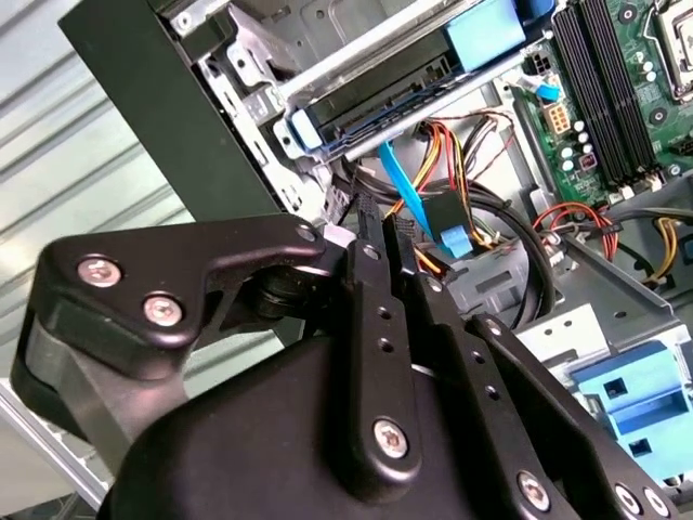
[request] How much more depth does the surface at x=624, y=179 have than the surface at x=132, y=348? (in cm)
[reply] 25.2 cm
[request] Where along the depth axis is the surface at x=487, y=450, counting from the camera? (in cm)
[reply] 7.0 cm
[request] the surface at x=330, y=269 further than 30 cm from cam
[reply] no
[request] Not the pixel distance, the real one: how far is the surface at x=330, y=269 from the surface at x=238, y=249? (in cm)
[reply] 2.8 cm
[request] The surface at x=584, y=341 or the surface at x=583, y=412, which one's closer?
[reply] the surface at x=583, y=412
[request] depth from camera for the surface at x=238, y=249
(in cm)
[reply] 9.5 cm
